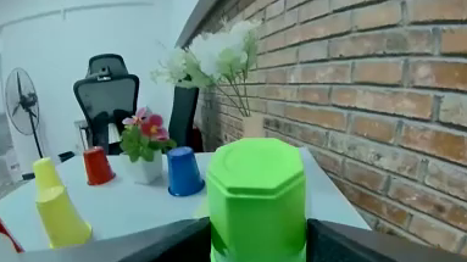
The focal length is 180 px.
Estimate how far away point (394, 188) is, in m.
0.331
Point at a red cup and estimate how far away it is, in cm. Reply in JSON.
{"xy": [95, 161], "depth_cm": 33.0}
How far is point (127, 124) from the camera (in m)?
0.329
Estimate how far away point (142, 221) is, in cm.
24.1
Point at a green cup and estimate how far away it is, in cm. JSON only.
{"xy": [255, 178], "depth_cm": 7.7}
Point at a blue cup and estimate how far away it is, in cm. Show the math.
Location: (184, 180)
Edge pixels: (169, 171), (198, 170)
Apparent span = √((198 - 169)² + (171 - 170)²) = 29 px
Actual span ≈ 5.3 cm
Depth = focal length × actual span / apparent span = 180 × 5.3 / 29 = 32.9 cm
